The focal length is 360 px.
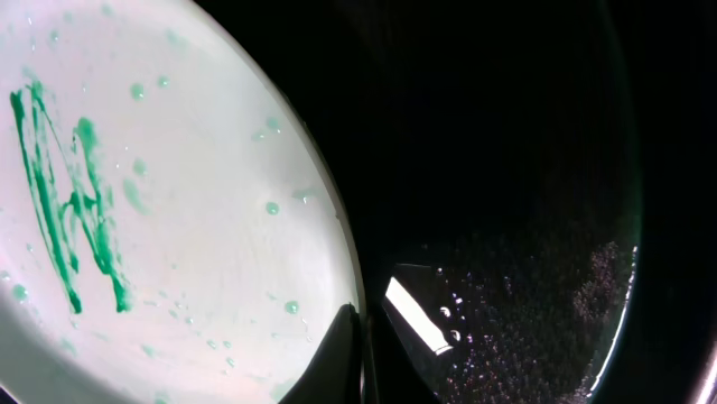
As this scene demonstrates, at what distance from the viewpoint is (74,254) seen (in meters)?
0.138

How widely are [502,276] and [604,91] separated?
53 millimetres

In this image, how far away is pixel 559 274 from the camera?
3.87 inches

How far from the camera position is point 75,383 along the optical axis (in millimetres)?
159

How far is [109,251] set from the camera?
132 millimetres

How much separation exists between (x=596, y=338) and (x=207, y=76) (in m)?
0.131

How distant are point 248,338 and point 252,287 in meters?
0.021

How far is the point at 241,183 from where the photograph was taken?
0.353 feet

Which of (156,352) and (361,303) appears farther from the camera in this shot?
(156,352)

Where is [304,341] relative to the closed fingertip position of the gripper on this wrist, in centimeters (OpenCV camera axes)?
(-1.6, 1.1, 2.3)

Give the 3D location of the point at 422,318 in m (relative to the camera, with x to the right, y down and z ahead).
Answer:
(0.021, 0.036, 0.112)

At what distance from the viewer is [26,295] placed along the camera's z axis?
15.5cm

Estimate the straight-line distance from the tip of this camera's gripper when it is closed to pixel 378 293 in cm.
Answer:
2.0

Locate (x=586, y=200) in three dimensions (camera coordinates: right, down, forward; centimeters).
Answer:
(5.9, 0.0, 9.1)

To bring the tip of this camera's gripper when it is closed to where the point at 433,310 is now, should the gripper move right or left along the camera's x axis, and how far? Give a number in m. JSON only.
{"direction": "right", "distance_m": 0.024}

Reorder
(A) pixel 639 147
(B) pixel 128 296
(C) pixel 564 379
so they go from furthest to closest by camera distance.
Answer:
(B) pixel 128 296
(C) pixel 564 379
(A) pixel 639 147

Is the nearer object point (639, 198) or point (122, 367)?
point (639, 198)

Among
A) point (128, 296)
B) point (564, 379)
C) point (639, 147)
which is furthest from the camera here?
point (128, 296)

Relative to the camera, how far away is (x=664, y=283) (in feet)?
0.304

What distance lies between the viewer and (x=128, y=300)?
137 mm

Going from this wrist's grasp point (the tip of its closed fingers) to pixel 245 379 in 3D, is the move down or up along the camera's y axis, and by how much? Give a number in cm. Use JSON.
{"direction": "down", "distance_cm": 3.0}

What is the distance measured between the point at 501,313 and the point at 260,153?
8.4 cm

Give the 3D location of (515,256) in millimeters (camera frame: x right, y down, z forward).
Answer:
(44, 15, 100)

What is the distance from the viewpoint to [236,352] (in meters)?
0.128

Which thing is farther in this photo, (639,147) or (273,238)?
(273,238)

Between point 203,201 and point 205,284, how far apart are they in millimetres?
30

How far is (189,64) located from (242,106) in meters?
0.019
